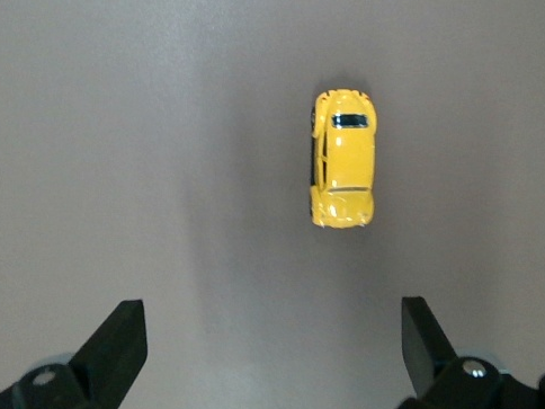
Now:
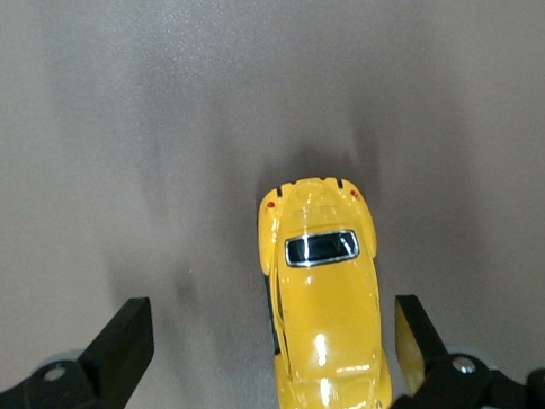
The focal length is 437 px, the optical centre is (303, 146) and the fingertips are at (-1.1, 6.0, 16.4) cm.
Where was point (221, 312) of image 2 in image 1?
[280, 159]
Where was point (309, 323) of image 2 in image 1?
[340, 157]
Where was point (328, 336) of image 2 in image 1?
[348, 165]
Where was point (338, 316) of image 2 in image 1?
[355, 155]
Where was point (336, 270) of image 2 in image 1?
[356, 132]
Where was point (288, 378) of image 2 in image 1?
[323, 189]
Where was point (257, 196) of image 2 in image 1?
[314, 95]
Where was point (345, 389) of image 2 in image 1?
[351, 200]
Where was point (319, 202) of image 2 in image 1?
[349, 99]
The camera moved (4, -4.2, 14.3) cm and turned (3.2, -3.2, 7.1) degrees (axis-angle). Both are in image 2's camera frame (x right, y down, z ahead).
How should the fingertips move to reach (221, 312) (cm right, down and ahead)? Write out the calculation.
Match in image 1: (280, 159)
Lens distortion: small
Without the rotation = (280, 159) rotated by (-3.2, 3.2, -7.1) degrees = (308, 185)
Parallax in y = 185 − 312 = -127 px
Pixels from centre = 185 − 146 = 39 px
Depth = (focal length × move down − pixels from centre × move ahead) / parallax = (437 × (-4.2) − 39 × 14.3) / (-127) = (-1835.4 − 557.7) / (-127) = -2393.1 / (-127) = 18.8 cm
Right of the camera = (x − centre x) × depth / focal length = (221 − 303) × 18.8 / 437 = -3.5 cm
Down from the camera = (y − centre y) × depth / focal length = (312 − 146) × 18.8 / 437 = 7.1 cm
Offset = (right, down, depth) − fingertips = (-3.5, 7.1, 18.8) − (-1.1, 6.0, 16.4) = (-2.4, 1.1, 2.4) cm
Between the fingers? no
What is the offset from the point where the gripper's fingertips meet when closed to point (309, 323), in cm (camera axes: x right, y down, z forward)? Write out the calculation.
Match in image 1: (340, 157)
Lens distortion: small
Without the rotation = (340, 157) rotated by (-3.2, 3.2, -7.1) degrees = (367, 175)
Parallax in y = 175 − 323 = -148 px
Pixels from centre = 175 − 146 = 29 px
Depth = (focal length × move down − pixels from centre × move ahead) / parallax = (437 × (-4.2) − 29 × 14.3) / (-148) = (-1835.4 − 414.7) / (-148) = -2250.1 / (-148) = 15.2 cm
Right of the camera = (x − centre x) × depth / focal length = (309 − 303) × 15.2 / 437 = 0.2 cm
Down from the camera = (y − centre y) × depth / focal length = (323 − 146) × 15.2 / 437 = 6.2 cm
Offset = (right, down, depth) − fingertips = (0.2, 6.2, 15.2) − (-1.1, 6.0, 16.4) = (1.3, 0.2, -1.2) cm
Between the fingers? yes
